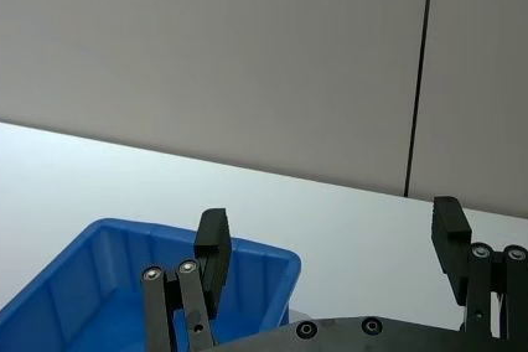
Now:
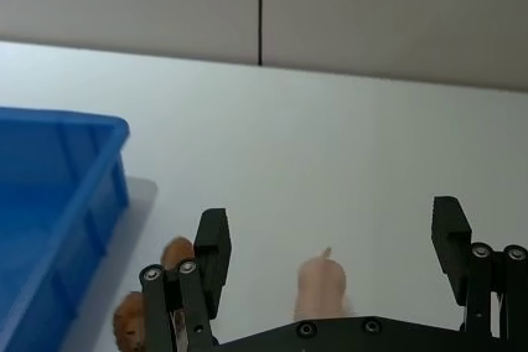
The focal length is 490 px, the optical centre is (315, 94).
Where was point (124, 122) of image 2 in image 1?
[297, 257]
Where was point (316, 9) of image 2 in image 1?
[469, 145]
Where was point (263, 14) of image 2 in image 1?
[414, 146]
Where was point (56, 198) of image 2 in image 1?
[221, 324]
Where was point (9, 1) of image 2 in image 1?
[182, 120]
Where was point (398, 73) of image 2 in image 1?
out of view
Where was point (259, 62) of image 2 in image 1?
[405, 193]
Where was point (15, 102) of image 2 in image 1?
[182, 216]
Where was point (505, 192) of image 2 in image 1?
out of view
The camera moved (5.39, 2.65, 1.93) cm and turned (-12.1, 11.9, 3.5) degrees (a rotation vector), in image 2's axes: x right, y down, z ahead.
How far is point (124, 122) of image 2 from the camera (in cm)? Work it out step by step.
In image 1: (297, 257)
Lens distortion: small
Corrected for the turn = (297, 257) rotated by (12.1, -11.9, -3.5) degrees = (203, 155)
Parallax in x = 203 - 124 = 79 px
Pixels from centre = 203 - 315 = -112 px
Depth = (focal length · move right - pixels from centre · move ahead) / parallax = (490 · 5.39 - (-112) · 1.93) / 79 = (2641.1 - (-216.16)) / 79 = 2857.26 / 79 = 36.2 cm
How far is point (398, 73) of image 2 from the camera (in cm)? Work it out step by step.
In image 1: out of view, so can't triangulate
Estimated depth ≈ 57.4 cm
